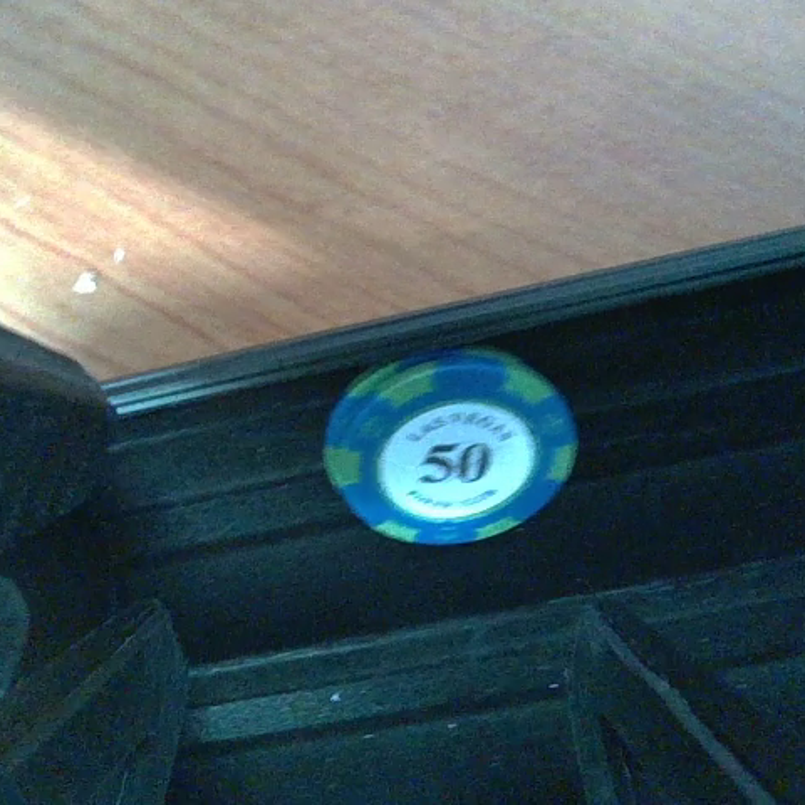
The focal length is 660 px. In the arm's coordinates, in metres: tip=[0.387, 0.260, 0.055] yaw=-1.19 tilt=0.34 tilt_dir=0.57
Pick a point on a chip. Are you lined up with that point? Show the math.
Chip: pixel (453, 443)
Going straight down, the gripper lands at: (386, 548)
Offset right in the picture ~ 0.012 m
Offset up in the picture ~ 0.024 m
Picture right, in the arm's axes = (cos(yaw), sin(yaw)) = (cos(-1.19), sin(-1.19)) = (0.372, -0.928)
Picture up, in the arm's axes = (-sin(yaw), cos(yaw)) = (0.928, 0.372)
Move = offset right * picture right + offset up * picture up = 0.012 * (0.372, -0.928) + 0.024 * (0.928, 0.372) = (0.027, -0.002) m
Goal = tip + move = (0.387, 0.260) + (0.027, -0.002) = (0.414, 0.258) m
Length of the move = sqrt(0.027**2 + (-0.002)**2) = 0.027 m
Lined up (within 0.02 m)? 0.027 >= 0.02, so no
